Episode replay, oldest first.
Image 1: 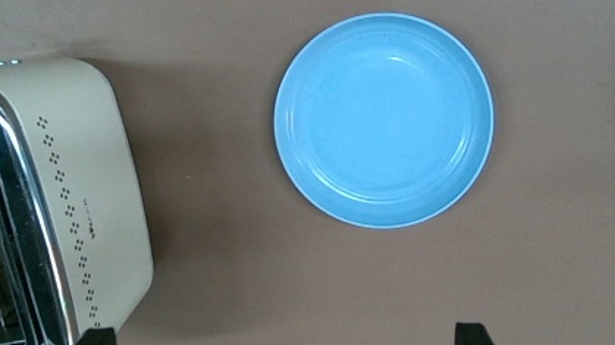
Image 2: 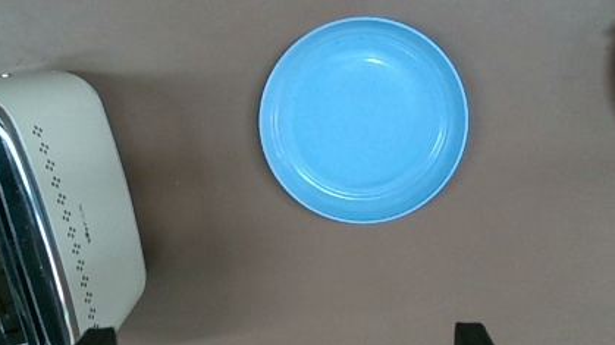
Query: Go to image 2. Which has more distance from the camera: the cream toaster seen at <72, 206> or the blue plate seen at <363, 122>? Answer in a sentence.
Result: My answer is the blue plate.
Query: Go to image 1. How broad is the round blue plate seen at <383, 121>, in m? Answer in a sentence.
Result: It measures about 0.200 metres.
